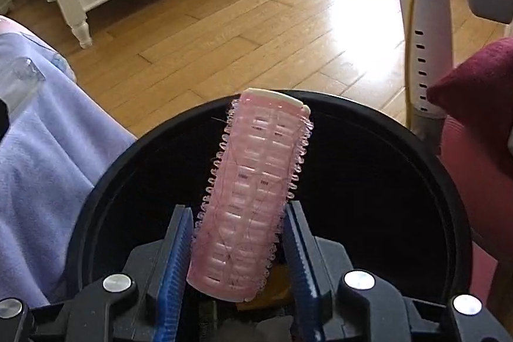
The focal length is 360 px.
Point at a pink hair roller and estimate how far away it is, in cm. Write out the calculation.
Location: (259, 161)
Opposite edges: (219, 298), (278, 93)
Span in pixels = √((278 − 219)² + (298 − 93)²) = 213 px
Physical span ≈ 6.9 cm
Distance = focal length × physical span ÷ span in pixels = 360 × 6.9 ÷ 213 = 11.7 cm
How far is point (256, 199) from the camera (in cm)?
11.2
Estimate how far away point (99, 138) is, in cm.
33.1
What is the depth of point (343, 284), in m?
0.075
